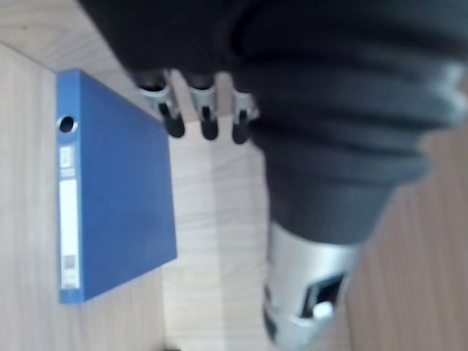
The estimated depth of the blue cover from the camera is 32 centimetres.
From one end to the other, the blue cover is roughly 28 centimetres.
